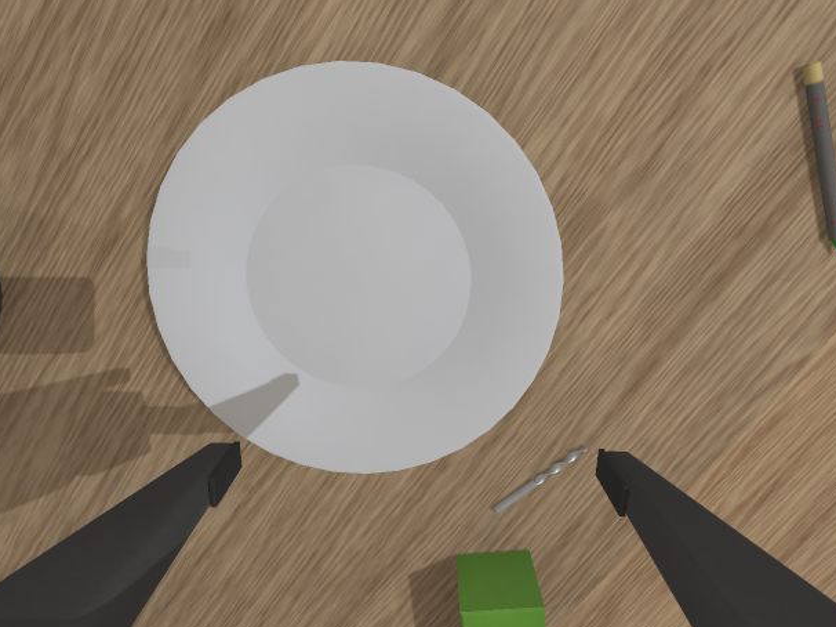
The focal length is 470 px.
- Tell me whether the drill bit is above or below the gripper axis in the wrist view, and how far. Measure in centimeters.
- That's 12.1 cm down, gripper frame.
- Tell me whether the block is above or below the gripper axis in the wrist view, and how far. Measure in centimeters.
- That's 17.6 cm down, gripper frame.
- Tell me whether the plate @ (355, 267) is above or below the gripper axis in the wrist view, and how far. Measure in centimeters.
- That's 1.4 cm up, gripper frame.
